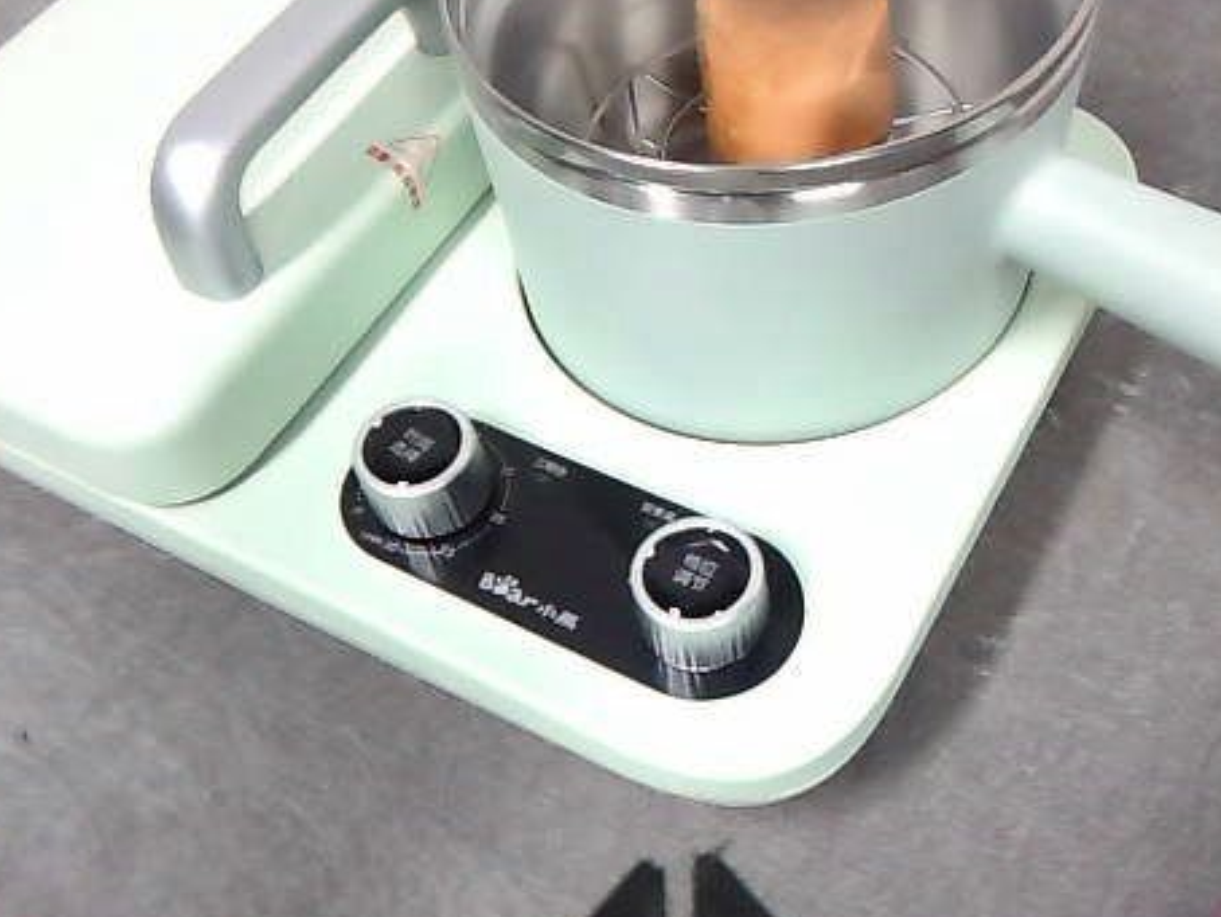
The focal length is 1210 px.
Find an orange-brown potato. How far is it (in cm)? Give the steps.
Position in the image: (792, 60)
Edge pixels: (700, 65), (894, 65)
Apparent size = 894 − 700 = 194 px
Actual size ≈ 4.8 cm
Distance from the camera = focal length × actual size / apparent size = 1210 × 4.8 / 194 = 29.9 cm
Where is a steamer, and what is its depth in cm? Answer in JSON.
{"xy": [759, 302], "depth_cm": 28.6}
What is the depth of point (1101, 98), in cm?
47.0
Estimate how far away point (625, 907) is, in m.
0.109
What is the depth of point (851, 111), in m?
0.291
